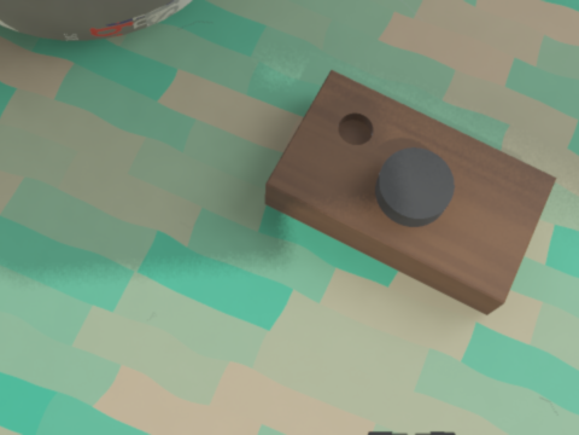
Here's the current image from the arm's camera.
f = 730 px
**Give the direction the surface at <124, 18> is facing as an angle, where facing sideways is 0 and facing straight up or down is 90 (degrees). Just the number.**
16

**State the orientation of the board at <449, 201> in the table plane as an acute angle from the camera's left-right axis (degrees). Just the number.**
27

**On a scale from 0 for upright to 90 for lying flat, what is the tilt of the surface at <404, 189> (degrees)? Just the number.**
90

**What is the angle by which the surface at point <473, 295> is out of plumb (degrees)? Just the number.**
1

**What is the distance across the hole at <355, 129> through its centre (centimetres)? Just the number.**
1

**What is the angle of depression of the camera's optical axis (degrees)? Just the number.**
71

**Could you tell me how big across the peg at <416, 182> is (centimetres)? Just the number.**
2

